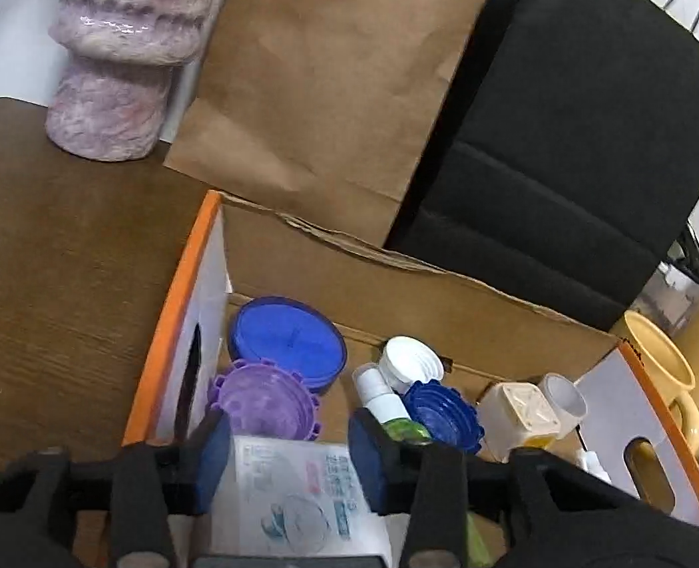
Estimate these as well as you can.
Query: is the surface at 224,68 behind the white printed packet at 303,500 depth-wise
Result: yes
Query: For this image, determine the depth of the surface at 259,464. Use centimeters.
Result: 16.7 centimeters
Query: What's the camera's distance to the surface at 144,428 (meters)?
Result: 0.127 meters
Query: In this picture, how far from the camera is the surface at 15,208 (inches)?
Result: 11.0 inches
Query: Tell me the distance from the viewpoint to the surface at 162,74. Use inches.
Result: 14.4 inches
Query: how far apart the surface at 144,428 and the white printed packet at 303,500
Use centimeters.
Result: 6.4 centimeters
